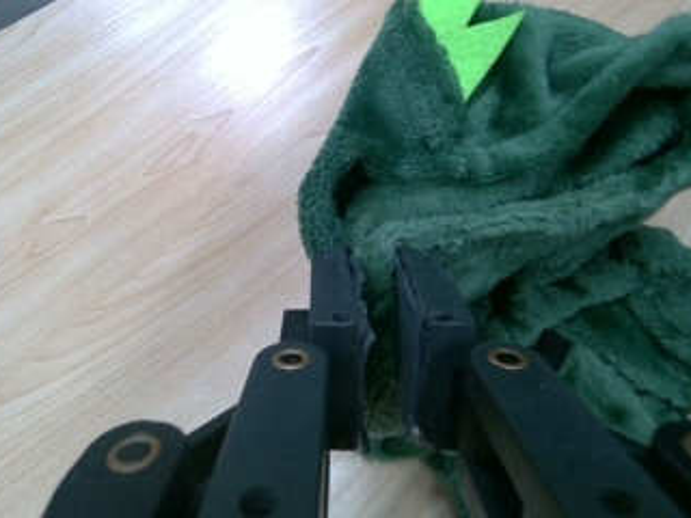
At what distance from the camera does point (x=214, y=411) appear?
~18.4 cm.
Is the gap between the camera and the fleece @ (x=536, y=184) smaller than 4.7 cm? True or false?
False.
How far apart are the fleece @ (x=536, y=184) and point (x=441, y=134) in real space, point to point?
~2.6 cm.
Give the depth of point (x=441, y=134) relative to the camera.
~11.0 cm.
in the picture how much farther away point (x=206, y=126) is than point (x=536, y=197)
~14.5 cm.
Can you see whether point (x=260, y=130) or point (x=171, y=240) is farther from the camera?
Point (x=260, y=130).
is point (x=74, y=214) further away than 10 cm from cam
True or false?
True.
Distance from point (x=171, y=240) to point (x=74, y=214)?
~5.7 cm.
